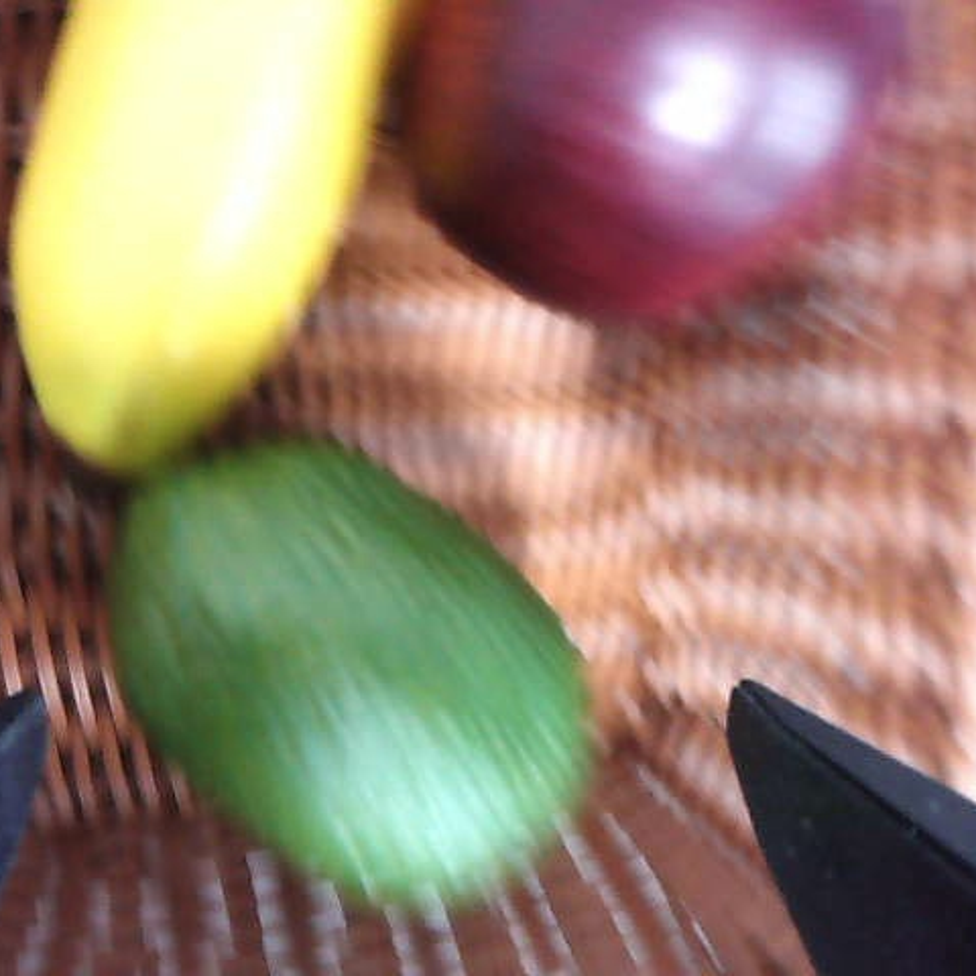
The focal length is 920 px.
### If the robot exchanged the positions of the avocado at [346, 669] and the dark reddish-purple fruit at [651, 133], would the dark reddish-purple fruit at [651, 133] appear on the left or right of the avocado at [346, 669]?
Left

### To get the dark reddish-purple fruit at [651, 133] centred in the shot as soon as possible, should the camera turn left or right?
Right

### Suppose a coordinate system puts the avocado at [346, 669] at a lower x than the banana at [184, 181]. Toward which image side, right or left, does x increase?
Left

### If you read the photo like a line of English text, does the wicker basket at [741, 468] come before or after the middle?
After

